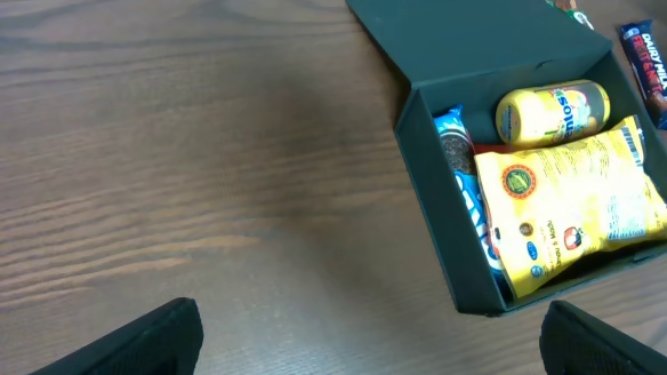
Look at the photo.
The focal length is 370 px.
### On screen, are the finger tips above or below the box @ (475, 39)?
In the image, the finger tips are below the box @ (475, 39).

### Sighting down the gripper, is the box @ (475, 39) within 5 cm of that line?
nope

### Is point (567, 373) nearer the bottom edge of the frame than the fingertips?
Yep.

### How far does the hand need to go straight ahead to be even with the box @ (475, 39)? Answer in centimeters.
It's 29.9 cm.

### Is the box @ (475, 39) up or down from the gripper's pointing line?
Go up.

